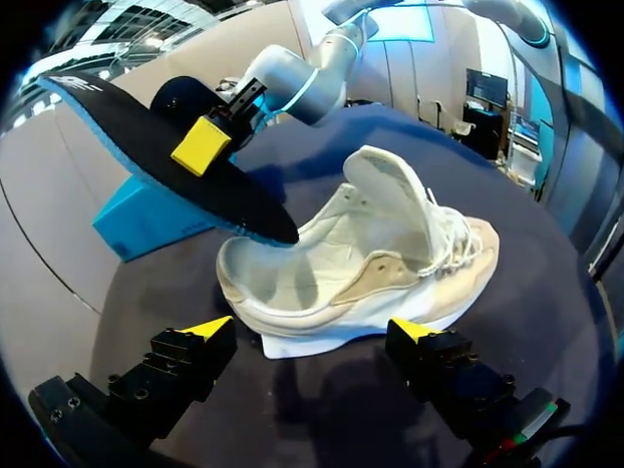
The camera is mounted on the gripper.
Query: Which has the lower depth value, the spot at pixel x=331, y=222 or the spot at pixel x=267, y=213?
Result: spot at pixel x=267, y=213
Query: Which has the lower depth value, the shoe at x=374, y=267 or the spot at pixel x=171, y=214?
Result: shoe at x=374, y=267
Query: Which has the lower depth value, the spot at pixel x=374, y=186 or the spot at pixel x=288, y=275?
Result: spot at pixel x=374, y=186
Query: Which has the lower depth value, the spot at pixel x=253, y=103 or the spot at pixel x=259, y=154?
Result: spot at pixel x=253, y=103
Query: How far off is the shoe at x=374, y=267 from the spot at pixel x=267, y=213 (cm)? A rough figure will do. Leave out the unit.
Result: 7
